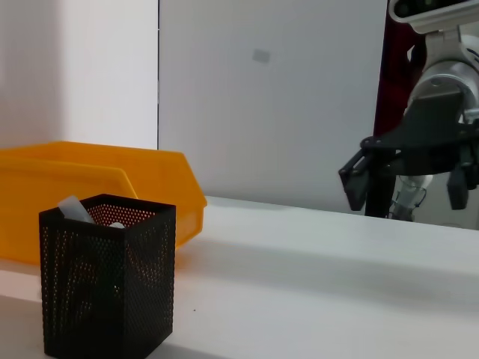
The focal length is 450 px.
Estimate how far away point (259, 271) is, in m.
0.52
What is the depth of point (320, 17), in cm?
78.2
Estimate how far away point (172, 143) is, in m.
0.89
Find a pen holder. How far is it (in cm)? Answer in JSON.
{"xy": [108, 276], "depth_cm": 30.7}
